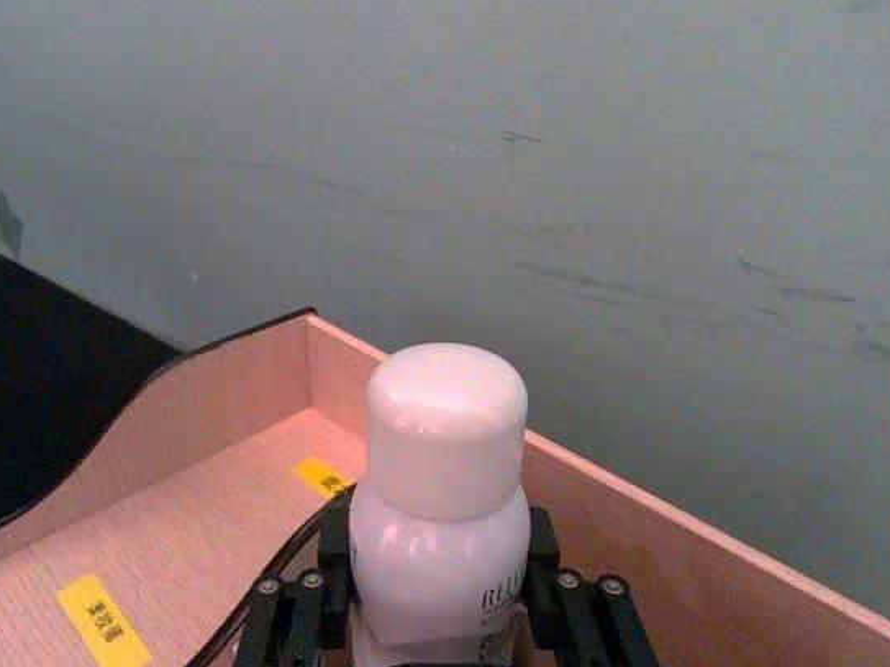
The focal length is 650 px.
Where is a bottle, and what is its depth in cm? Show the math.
Location: (440, 512)
Edge pixels: (351, 508), (526, 506)
Size in pixels = √((526 - 351)² + (508 - 506)²) = 175 px
Real size ≈ 3.8 cm
Depth = focal length · real size / size in pixels = 650 · 3.8 / 175 = 14.1 cm
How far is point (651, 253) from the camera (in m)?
0.273
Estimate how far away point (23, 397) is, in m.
0.495
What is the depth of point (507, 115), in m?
0.289
